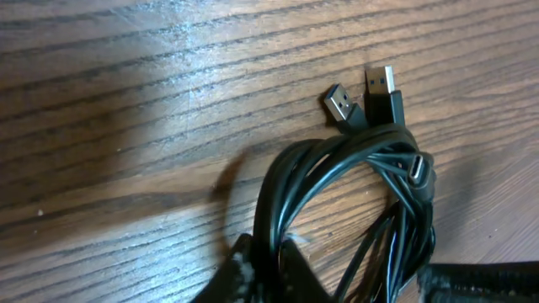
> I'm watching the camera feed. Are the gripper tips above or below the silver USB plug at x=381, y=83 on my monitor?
In the image, the gripper tips are below the silver USB plug at x=381, y=83.
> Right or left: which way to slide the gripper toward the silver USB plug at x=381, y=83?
Right, I think.
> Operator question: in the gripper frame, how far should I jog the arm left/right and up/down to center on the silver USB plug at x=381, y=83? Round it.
Go 5cm right and 4cm up.
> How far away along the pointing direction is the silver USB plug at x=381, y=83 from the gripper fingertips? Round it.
Estimated 6cm.
